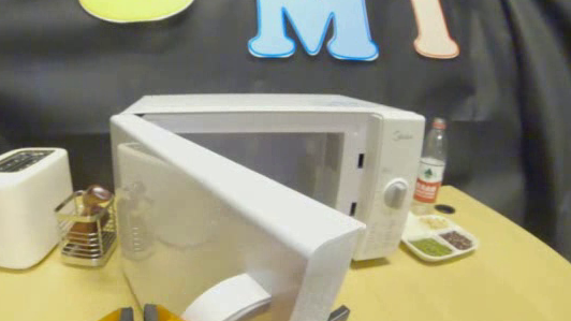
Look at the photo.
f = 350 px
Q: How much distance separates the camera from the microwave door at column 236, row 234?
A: About 6.2 inches.
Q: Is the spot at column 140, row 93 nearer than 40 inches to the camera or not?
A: Yes.
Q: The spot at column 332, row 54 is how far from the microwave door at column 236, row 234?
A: About 31.3 inches.
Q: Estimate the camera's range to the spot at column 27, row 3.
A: About 21.9 inches.
